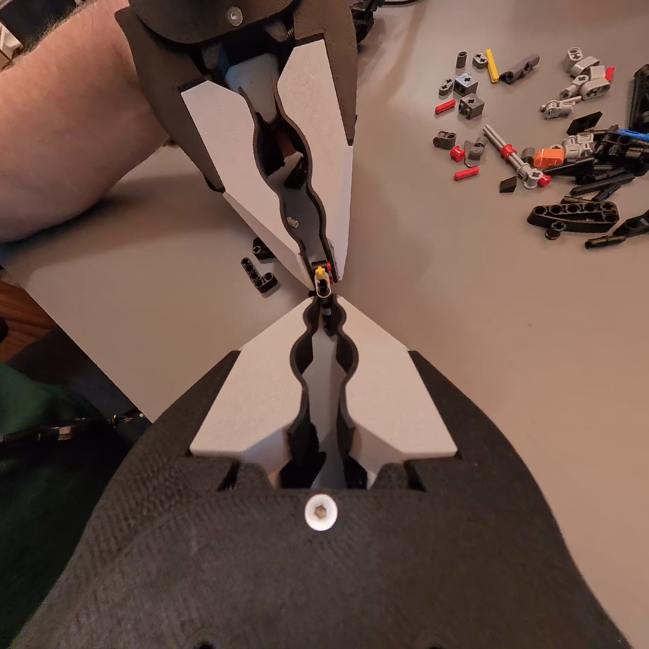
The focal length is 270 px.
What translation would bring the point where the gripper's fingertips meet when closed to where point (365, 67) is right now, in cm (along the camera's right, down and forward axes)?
(4.0, -23.5, 11.2)

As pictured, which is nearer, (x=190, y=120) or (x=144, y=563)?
(x=144, y=563)

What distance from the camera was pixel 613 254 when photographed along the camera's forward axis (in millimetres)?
149

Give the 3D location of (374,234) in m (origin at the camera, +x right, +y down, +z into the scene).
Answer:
(0.035, -0.063, 0.192)

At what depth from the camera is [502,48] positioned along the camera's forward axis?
0.228 metres

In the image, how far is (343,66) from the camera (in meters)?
0.117

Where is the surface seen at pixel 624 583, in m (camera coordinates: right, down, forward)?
(0.115, 0.099, 0.104)

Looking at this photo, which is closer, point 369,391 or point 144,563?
point 144,563

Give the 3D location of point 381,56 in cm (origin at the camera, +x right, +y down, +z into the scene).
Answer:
(5.5, -26.1, 26.5)

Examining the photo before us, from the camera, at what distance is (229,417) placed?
0.071m

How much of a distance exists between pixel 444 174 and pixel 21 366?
1.544ft

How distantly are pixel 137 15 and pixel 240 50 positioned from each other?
0.124 ft

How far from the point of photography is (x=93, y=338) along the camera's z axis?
21.9 cm

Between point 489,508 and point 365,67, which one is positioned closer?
point 489,508

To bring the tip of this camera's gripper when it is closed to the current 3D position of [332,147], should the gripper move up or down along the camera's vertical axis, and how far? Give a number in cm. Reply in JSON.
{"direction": "up", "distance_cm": 6.7}

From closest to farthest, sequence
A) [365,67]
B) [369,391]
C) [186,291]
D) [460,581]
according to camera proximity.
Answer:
[460,581] < [369,391] < [186,291] < [365,67]

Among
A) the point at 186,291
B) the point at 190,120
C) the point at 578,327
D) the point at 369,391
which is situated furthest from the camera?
the point at 186,291

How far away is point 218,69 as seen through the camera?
0.116m

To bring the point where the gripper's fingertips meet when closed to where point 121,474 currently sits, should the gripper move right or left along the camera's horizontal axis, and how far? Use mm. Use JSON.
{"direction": "left", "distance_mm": 44}

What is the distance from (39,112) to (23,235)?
14.3cm

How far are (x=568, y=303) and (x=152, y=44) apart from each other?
0.745 feet

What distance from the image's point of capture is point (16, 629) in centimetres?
11.8

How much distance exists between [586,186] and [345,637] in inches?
9.19

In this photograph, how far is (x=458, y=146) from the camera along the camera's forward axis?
19.3cm

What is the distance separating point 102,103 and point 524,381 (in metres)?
0.335

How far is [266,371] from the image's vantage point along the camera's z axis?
3.36 inches

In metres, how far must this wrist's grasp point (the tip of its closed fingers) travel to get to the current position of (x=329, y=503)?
0.112
